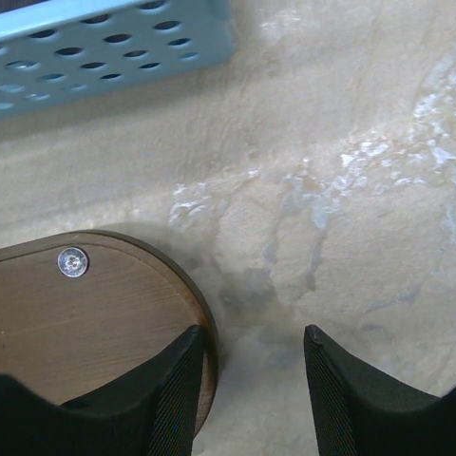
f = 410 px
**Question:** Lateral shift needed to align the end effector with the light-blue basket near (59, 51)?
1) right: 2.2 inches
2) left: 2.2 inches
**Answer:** 2)

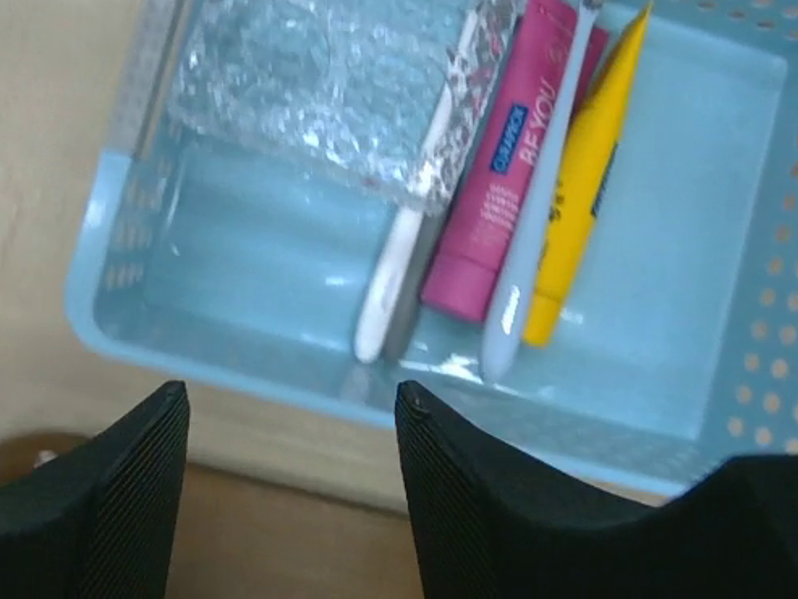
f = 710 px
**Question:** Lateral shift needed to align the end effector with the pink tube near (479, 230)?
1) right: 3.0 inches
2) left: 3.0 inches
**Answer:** 1)

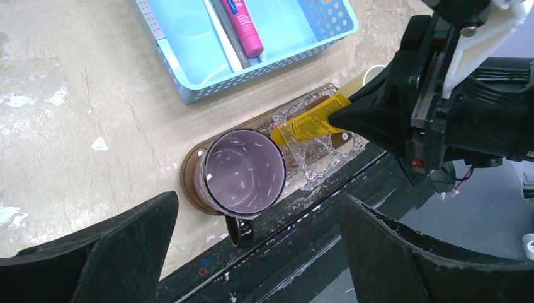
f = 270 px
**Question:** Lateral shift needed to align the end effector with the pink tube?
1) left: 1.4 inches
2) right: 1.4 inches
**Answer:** 1)

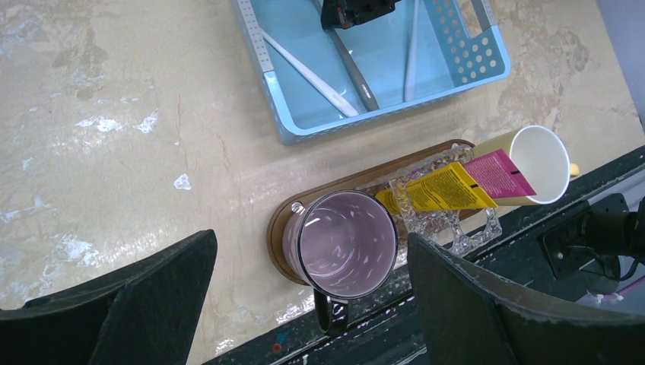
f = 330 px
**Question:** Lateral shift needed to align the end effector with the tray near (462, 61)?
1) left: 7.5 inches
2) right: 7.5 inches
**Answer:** 2)

